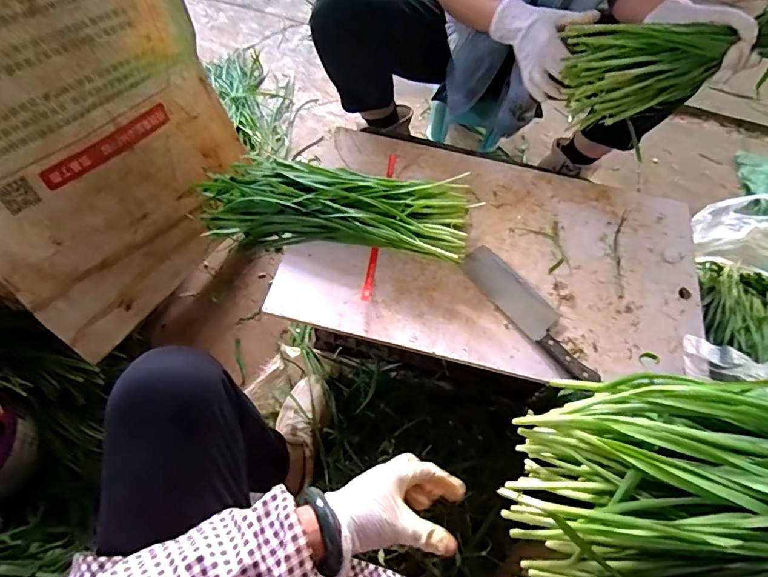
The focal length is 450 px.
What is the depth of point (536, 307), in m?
0.633
